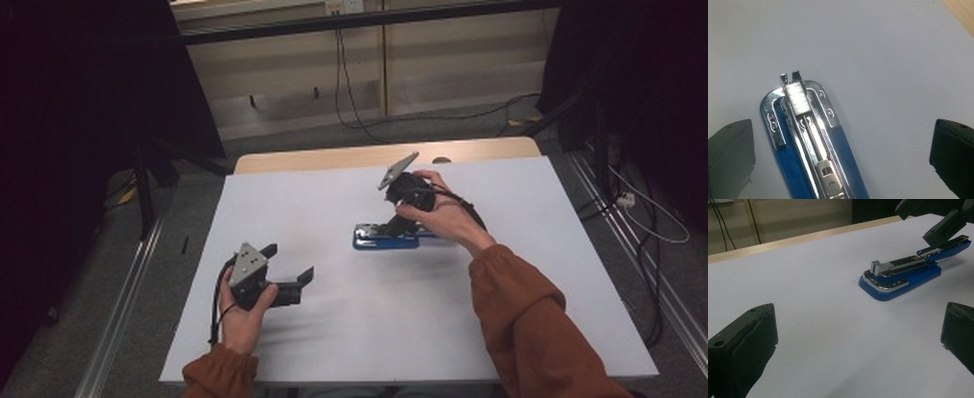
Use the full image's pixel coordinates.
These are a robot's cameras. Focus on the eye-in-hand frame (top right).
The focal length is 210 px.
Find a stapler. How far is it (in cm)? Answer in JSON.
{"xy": [813, 144], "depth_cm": 14.1}
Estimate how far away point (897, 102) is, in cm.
19.4
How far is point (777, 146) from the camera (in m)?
0.153
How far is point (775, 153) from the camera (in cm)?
15.4
